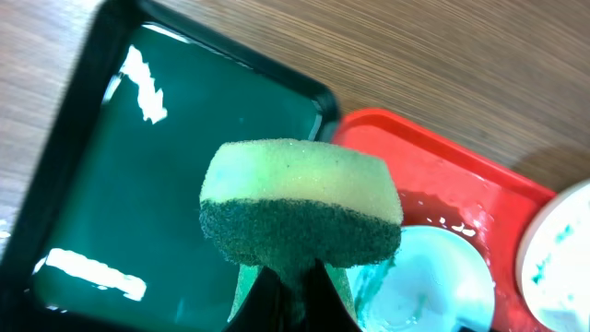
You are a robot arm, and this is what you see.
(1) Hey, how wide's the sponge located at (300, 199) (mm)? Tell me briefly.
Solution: Around 40 mm across.
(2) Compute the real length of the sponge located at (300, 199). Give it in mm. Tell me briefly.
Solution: Best guess, 58 mm.
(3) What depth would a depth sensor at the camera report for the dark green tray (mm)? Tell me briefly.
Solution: Roughly 257 mm from the viewpoint.
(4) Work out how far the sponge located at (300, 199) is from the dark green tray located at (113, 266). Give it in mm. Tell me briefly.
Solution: Around 252 mm.
